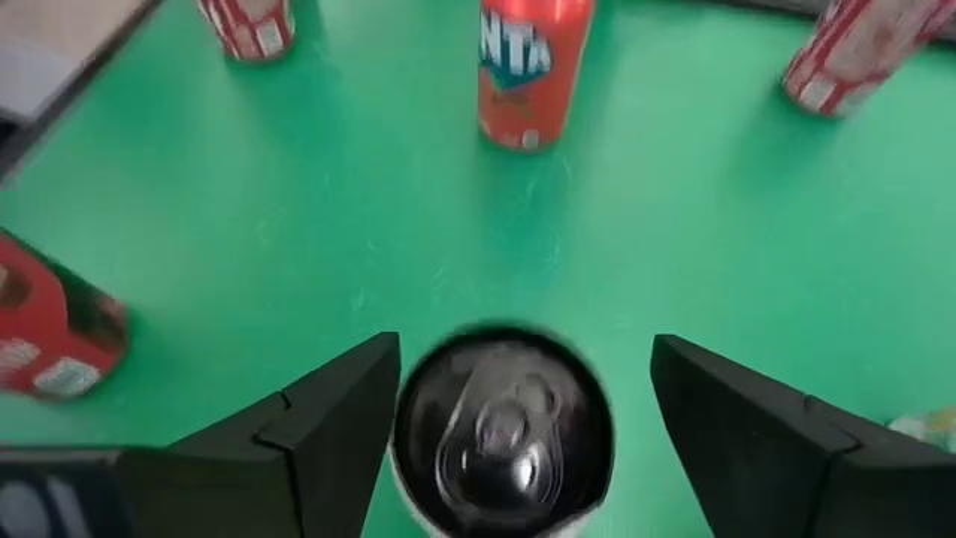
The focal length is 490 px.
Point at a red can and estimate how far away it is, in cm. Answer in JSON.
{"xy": [532, 29], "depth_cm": 26.3}
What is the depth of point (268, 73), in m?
0.383
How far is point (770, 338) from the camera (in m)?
0.295
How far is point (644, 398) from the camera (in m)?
0.272
